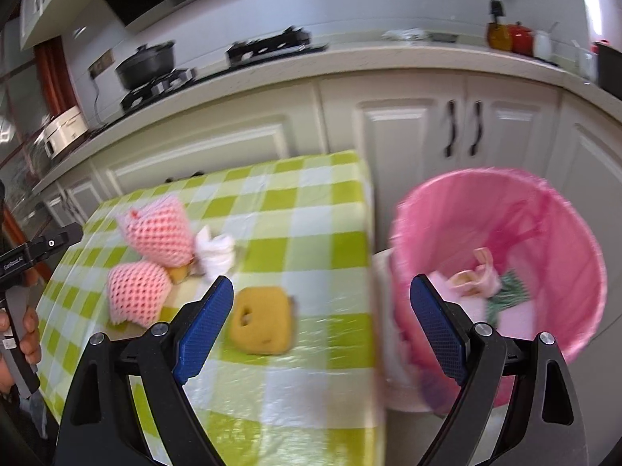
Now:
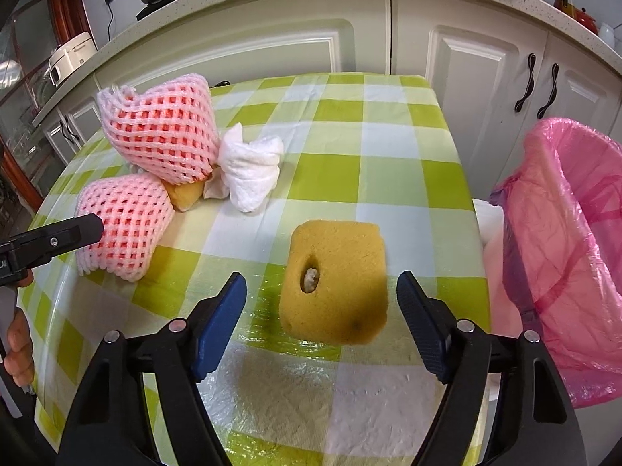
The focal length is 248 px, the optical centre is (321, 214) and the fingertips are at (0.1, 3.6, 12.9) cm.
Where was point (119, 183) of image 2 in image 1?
[136, 266]
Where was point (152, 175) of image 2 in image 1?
[156, 261]
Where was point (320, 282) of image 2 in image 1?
[250, 320]
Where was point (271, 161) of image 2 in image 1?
[226, 250]
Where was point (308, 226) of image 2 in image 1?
[244, 290]
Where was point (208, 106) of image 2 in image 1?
[184, 219]
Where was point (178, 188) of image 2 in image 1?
[173, 269]
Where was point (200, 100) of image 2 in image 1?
[178, 217]
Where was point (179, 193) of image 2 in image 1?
[174, 272]
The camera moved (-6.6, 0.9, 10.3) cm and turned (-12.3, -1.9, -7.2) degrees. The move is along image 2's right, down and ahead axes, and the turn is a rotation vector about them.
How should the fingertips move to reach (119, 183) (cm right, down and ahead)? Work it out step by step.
Same point in image 1: (136, 266)
Lens distortion: too large to triangulate
Depth ~ 14.3 cm
Right of the camera ~ -15.6 cm
Down from the camera ~ -2.4 cm
Offset = (right, down, depth) - fingertips = (-15.6, -2.4, 14.3) - (0.1, 3.6, 12.9) = (-15.7, -6.0, 1.4) cm
Would the fingertips close on that exact spot? no
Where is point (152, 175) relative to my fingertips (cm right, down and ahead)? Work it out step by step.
Same point in image 1: (156, 261)
Lens distortion: too large to triangulate
Depth ~ 16.6 cm
Right of the camera ~ -13.8 cm
Down from the camera ~ -3.2 cm
Offset = (right, down, depth) - fingertips = (-13.8, -3.2, 16.6) - (0.1, 3.6, 12.9) = (-13.9, -6.8, 3.7) cm
Would the fingertips close on that exact spot? no
